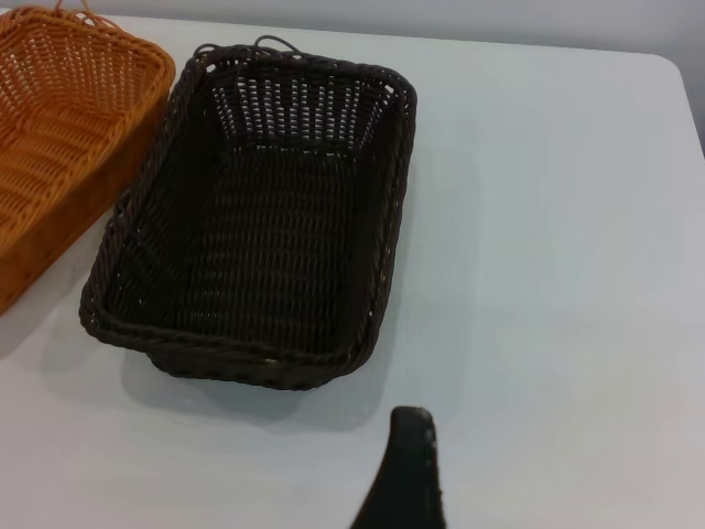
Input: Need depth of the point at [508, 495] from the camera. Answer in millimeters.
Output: The depth is 473 mm.
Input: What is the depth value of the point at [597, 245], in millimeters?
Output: Close to 596 mm.
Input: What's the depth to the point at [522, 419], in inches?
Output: It's about 19.8 in away.
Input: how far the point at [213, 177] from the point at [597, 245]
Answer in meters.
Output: 0.355 m or so.
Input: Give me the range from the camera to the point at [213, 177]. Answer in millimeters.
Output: Somewhere near 632 mm.
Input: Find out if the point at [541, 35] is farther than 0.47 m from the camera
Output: yes
